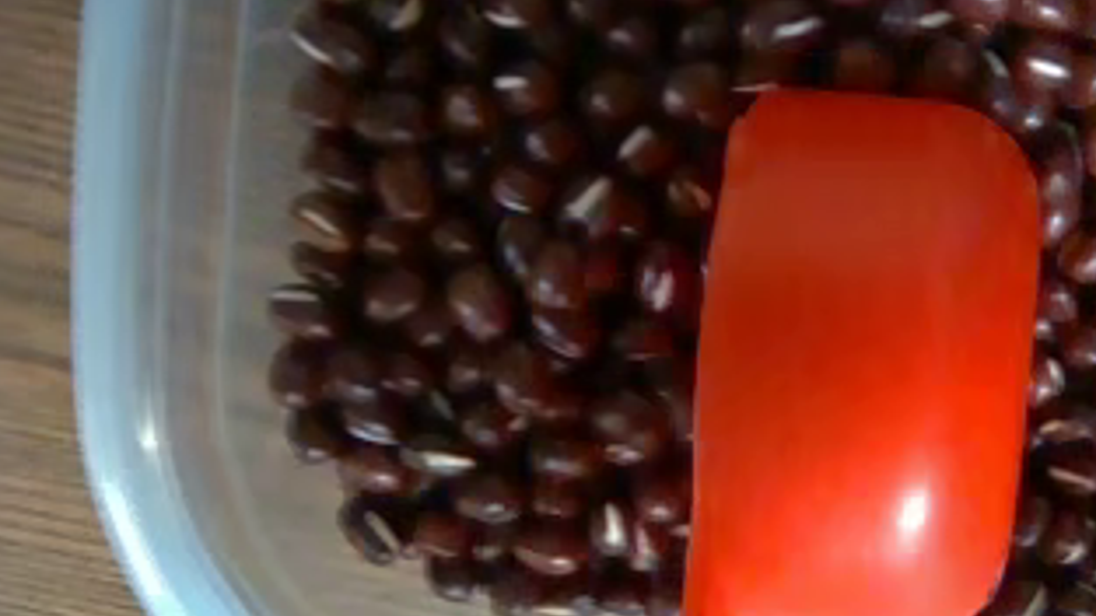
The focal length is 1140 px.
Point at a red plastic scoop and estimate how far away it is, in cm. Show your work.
Position in the image: (866, 313)
Endpoints: (699, 442), (1016, 469)
Size in the image = √((1016 - 699)² + (469 - 442)²) = 318 px
Real size ≈ 3.7 cm
Distance from the camera = focal length × real size / size in the image = 1140 × 3.7 / 318 = 13.3 cm
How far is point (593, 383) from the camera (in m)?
0.162
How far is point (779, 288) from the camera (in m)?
0.125
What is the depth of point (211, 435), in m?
0.179
